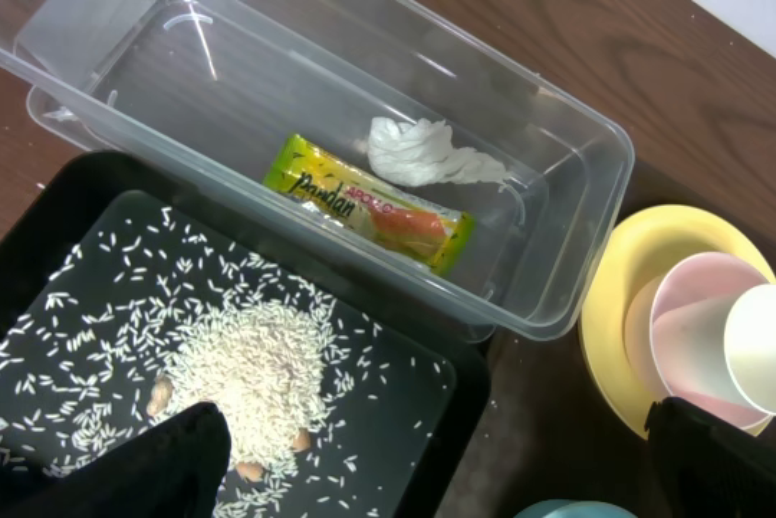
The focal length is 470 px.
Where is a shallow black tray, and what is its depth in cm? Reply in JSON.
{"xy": [101, 174], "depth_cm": 27.3}
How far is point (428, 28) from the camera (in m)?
0.26
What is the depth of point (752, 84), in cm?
43.8
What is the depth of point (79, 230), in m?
0.28
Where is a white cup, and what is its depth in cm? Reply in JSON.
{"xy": [739, 343], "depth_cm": 27.3}
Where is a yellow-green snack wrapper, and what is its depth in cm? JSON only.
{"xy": [420, 229], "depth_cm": 31.0}
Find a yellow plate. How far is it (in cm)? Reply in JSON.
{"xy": [666, 232], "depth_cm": 36.7}
